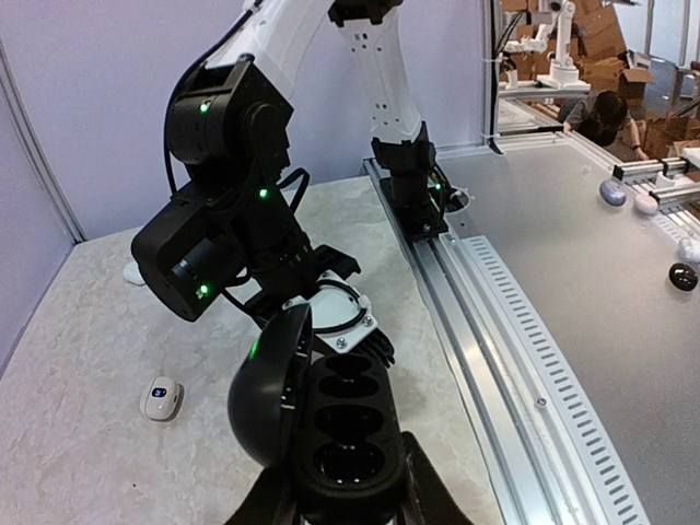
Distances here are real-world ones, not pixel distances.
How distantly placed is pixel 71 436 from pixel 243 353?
0.261 metres

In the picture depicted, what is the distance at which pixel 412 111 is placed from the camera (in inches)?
18.89

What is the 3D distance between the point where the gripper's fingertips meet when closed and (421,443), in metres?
0.262

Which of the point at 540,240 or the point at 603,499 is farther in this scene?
the point at 540,240

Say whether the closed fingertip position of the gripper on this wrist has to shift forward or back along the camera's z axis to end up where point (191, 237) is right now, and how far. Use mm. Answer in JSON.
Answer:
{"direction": "forward", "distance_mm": 134}

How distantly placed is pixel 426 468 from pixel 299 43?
28.3cm

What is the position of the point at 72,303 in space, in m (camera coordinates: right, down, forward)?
(-0.504, 0.085, 0.554)

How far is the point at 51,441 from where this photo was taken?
335 millimetres

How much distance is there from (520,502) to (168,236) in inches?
13.59

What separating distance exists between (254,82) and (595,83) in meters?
4.128

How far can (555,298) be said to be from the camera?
1.388 feet

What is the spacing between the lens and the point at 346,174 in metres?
0.810

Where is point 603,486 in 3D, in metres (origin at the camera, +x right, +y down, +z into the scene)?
(0.232, 0.207, 0.237)

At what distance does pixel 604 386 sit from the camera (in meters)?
0.315

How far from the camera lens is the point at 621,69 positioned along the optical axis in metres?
2.866

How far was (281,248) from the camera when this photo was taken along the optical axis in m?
0.288

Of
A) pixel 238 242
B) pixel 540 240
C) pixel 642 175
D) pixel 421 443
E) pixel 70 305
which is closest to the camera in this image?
pixel 238 242

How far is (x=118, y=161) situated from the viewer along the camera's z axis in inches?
27.43

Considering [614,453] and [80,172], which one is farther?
[80,172]

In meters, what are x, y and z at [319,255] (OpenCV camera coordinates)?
(-0.026, -0.002, 0.353)

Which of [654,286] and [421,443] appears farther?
[654,286]

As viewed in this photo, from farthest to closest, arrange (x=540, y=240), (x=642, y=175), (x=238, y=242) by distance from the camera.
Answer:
1. (x=642, y=175)
2. (x=540, y=240)
3. (x=238, y=242)

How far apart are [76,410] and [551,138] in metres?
1.089

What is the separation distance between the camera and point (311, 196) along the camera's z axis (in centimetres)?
70.3

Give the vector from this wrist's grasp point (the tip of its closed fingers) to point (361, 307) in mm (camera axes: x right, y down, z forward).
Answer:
(10, -15, 184)

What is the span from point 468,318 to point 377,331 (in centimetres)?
20.0

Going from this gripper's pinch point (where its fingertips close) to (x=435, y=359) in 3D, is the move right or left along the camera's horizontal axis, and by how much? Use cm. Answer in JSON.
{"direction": "right", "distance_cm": 9.6}
